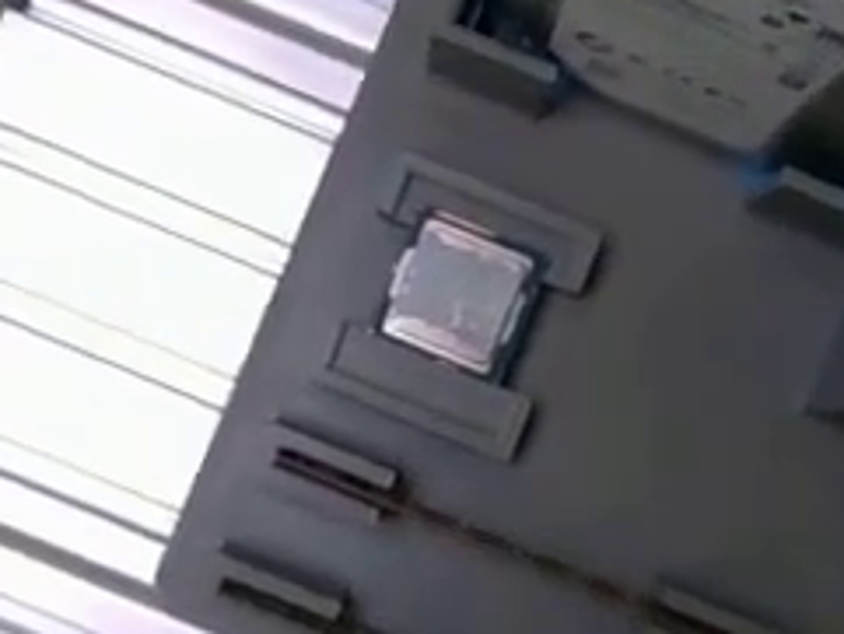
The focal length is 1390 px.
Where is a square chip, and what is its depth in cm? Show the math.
Pixel: (464, 285)
Edge pixels: (398, 270), (521, 319)
Size in the image = √((521 − 398)² + (319 − 270)²) = 132 px
Real size ≈ 3.4 cm
Distance from the camera = focal length × real size / size in the image = 1390 × 3.4 / 132 = 35.8 cm
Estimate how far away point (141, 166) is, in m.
0.376
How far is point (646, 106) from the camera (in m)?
0.354
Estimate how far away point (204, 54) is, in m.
0.376
